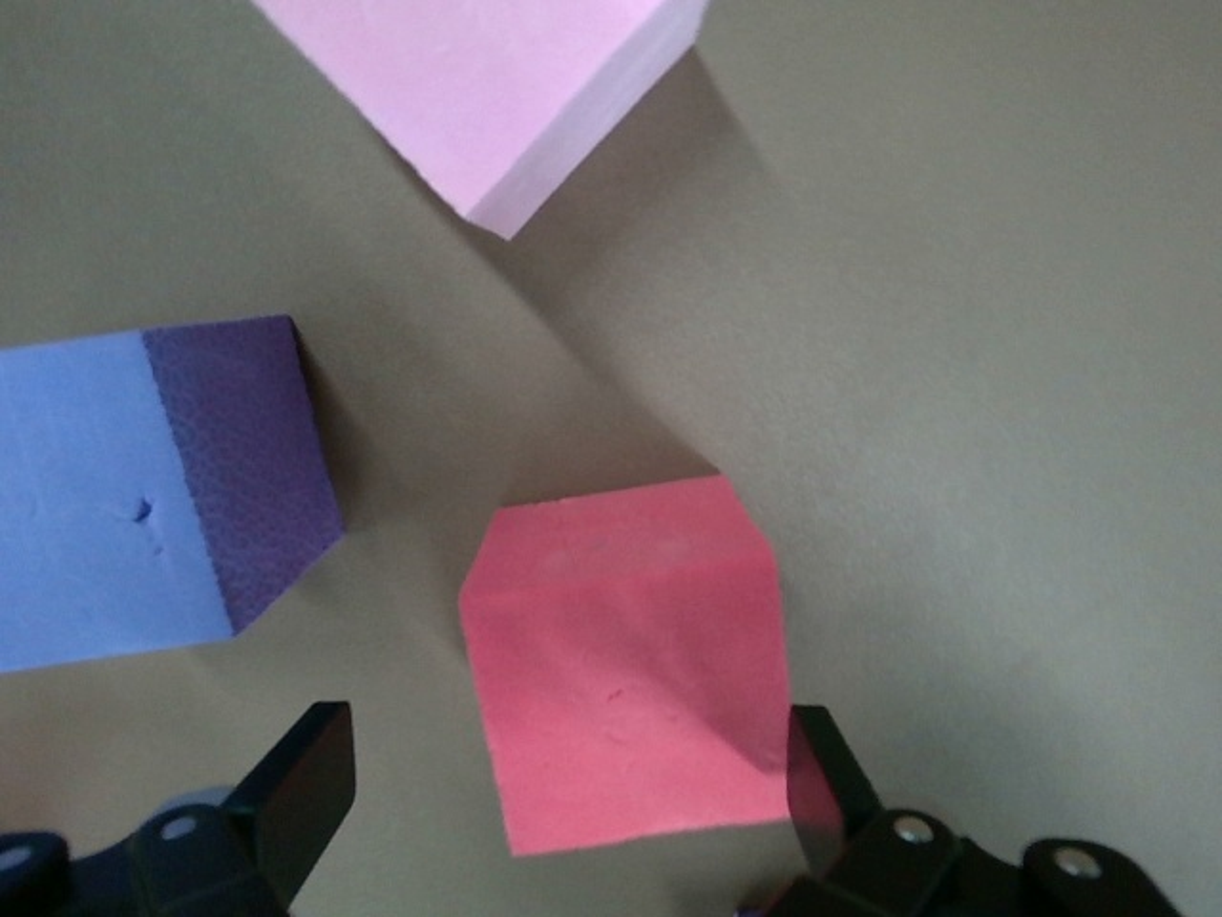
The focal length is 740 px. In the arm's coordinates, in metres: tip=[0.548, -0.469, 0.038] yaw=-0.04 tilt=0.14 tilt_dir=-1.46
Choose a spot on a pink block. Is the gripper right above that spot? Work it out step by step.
Pink block: at (621, 612)
Spot straight below the gripper: (570, 746)
Error right in the image ≈ 0.011 m
Error up in the image ≈ 0.040 m
Image right, in the arm's axes = (cos(yaw), sin(yaw)) = (cos(-0.04), sin(-0.04)) = (0.999, -0.040)
Image up, in the arm's axes = (-sin(yaw), cos(yaw)) = (0.040, 0.999)
Move = error right × image right + error up × image up = 0.011 × (0.999, -0.040) + 0.040 × (0.040, 0.999) = (0.013, 0.040) m
New position = tip + move = (0.548, -0.469) + (0.013, 0.040) = (0.561, -0.429) m
Length of the move = √(0.013² + 0.040²) = 0.042 m
Lined up (within 0.02 m)? 0.042 ≥ 0.02, so no
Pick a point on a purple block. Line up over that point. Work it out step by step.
Purple block: at (167, 501)
Spot straight below the gripper: (570, 746)
Error right in the image ≈ -0.071 m
Error up in the image ≈ 0.062 m
Image right, in the arm's axes = (cos(yaw), sin(yaw)) = (cos(-0.04), sin(-0.04)) = (0.999, -0.040)
Image up, in the arm's axes = (-sin(yaw), cos(yaw)) = (0.040, 0.999)
Move = error right × image right + error up × image up = -0.071 × (0.999, -0.040) + 0.062 × (0.040, 0.999) = (-0.068, 0.065) m
New position = tip + move = (0.548, -0.469) + (-0.068, 0.065) = (0.480, -0.404) m
Length of the move = √((-0.068)² + 0.065²) = 0.094 m
Already lined up (within 0.02 m)? 0.094 ≥ 0.02, so no
